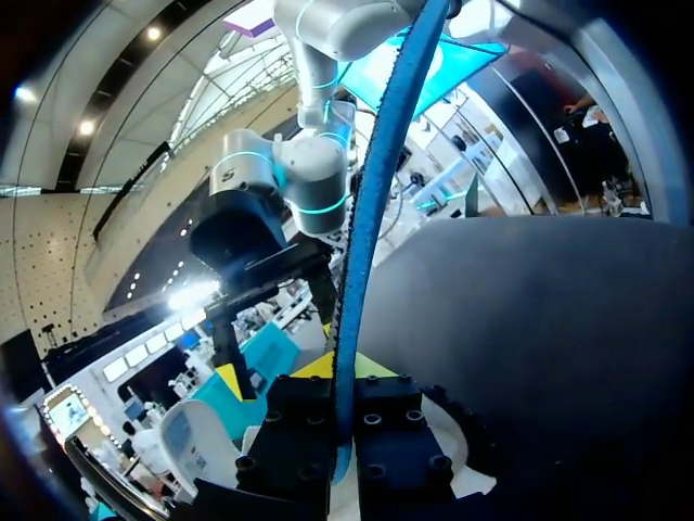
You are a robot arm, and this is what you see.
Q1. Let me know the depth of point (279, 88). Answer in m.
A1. 4.32 m

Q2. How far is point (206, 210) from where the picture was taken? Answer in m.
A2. 0.14 m

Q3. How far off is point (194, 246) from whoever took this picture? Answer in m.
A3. 0.15 m

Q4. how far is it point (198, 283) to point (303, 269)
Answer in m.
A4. 6.81 m

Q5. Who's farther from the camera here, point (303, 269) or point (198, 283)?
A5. point (198, 283)

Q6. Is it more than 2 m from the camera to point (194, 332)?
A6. yes

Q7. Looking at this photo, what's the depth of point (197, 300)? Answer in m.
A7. 5.48 m

